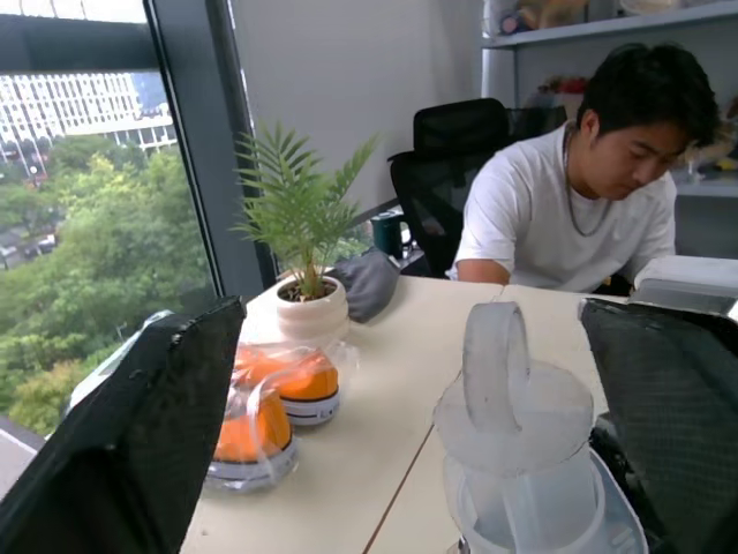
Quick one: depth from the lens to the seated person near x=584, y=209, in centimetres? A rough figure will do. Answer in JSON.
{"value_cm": 94}
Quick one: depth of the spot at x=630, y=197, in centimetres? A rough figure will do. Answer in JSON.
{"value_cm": 94}
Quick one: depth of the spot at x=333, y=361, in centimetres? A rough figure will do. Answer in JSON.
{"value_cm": 45}
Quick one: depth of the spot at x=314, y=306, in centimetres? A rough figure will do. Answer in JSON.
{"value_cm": 53}
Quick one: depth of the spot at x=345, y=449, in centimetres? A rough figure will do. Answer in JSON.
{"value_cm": 42}
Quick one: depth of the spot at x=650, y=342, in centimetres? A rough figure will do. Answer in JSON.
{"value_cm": 8}
